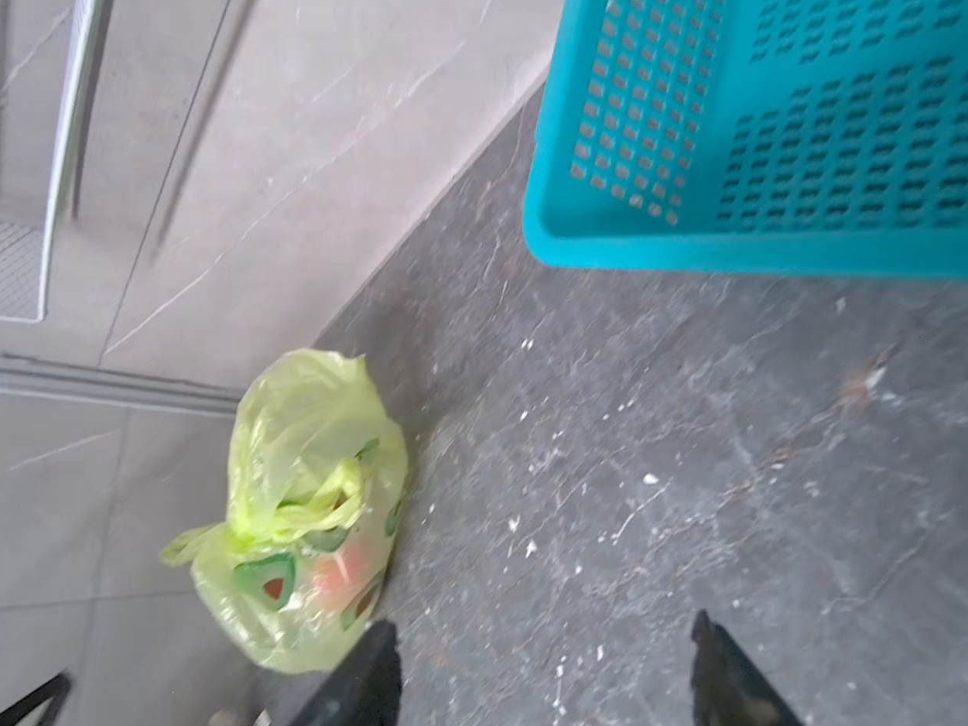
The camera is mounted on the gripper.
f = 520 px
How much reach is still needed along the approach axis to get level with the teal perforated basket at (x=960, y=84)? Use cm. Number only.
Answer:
19.1
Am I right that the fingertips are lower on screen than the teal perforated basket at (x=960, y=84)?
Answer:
yes
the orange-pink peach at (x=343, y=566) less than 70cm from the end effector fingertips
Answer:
yes
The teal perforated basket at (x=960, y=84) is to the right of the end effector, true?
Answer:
yes
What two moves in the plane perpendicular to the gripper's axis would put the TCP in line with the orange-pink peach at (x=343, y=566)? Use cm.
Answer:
left 17.8, then down 26.0
